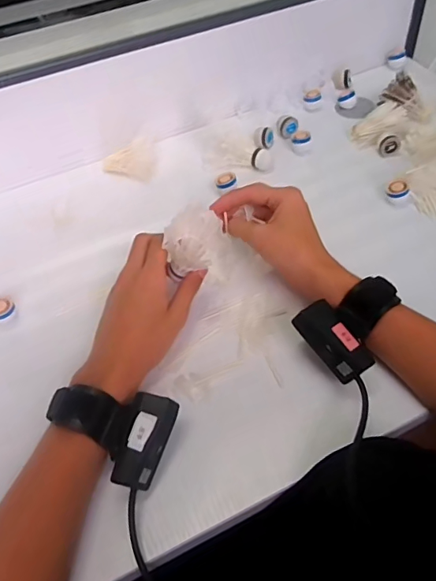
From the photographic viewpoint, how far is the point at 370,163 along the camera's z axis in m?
0.595

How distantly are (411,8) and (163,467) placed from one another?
2.453 feet

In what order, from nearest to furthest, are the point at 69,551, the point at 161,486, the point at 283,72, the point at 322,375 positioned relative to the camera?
the point at 69,551 < the point at 161,486 < the point at 322,375 < the point at 283,72

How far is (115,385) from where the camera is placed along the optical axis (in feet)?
1.268

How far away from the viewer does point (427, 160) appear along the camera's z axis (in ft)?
1.916

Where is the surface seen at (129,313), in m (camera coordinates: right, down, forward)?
(-0.076, 0.020, 0.404)

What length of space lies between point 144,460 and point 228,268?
22.7 cm

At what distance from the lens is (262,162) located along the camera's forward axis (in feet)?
1.950

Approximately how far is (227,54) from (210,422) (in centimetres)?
53.8

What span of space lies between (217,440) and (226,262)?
199 mm

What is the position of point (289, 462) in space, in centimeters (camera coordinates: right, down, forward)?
(5.7, 13.7, 37.3)

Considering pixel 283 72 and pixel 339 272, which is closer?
pixel 339 272

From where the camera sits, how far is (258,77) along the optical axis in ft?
2.276

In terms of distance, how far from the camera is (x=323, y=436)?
38.0 cm

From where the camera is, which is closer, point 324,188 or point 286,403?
point 286,403

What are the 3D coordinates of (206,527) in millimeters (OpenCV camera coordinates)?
(-8, 181, 357)

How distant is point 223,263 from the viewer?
1.686 ft

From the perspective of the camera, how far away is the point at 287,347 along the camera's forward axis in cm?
43.7

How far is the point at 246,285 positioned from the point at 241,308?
0.030m

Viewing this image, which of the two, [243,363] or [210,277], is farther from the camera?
[210,277]

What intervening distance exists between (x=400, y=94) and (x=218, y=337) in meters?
0.435

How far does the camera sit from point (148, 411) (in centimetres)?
36.6

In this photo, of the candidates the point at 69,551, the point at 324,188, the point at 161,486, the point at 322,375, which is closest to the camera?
the point at 69,551
